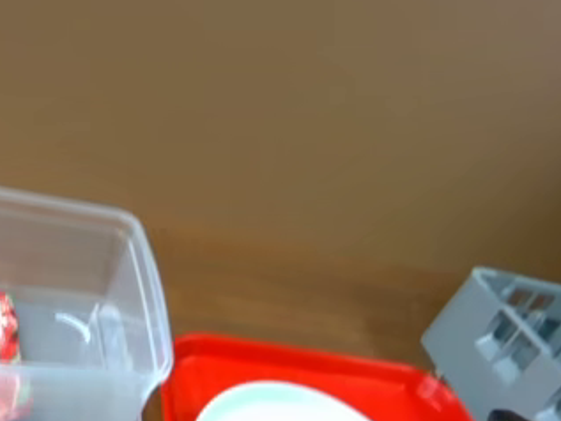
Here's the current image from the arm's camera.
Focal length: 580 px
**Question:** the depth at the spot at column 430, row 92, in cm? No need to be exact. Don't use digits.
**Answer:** seventy centimetres

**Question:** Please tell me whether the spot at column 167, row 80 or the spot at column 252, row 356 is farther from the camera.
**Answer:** the spot at column 167, row 80

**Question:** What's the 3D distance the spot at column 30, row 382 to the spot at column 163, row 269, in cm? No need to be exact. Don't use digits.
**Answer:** thirty-one centimetres

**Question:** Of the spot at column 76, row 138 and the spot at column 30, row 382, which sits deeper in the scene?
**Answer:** the spot at column 76, row 138

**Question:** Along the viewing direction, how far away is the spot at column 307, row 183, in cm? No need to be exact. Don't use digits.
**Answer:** seventy-one centimetres

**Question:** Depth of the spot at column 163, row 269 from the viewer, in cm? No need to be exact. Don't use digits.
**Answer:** fifty-nine centimetres

